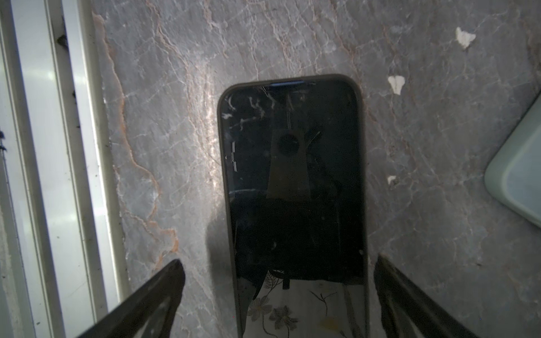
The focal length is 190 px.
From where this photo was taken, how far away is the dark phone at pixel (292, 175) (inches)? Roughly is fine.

4 inches

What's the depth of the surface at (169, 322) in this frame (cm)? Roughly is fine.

8 centimetres

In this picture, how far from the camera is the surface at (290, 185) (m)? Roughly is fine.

0.10 metres

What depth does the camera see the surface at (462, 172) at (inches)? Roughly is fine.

4 inches

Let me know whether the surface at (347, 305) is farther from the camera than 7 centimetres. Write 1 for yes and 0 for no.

1

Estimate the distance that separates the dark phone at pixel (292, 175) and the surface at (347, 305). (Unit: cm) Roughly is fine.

8 centimetres

